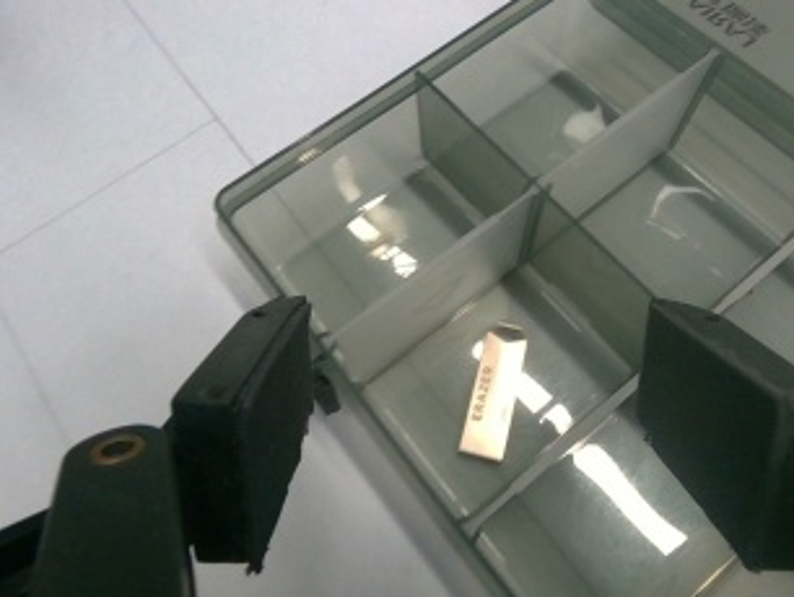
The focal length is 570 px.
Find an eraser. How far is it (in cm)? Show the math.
Position in the image: (494, 390)
Edges: (480, 457), (509, 326)
Size in pixels = √((509 - 480)² + (457 - 326)²) = 134 px
Physical size ≈ 3.7 cm
Depth = focal length × physical size / size in pixels = 570 × 3.7 / 134 = 15.7 cm
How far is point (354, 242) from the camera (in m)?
0.177
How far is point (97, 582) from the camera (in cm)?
4.7
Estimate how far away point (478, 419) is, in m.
0.150
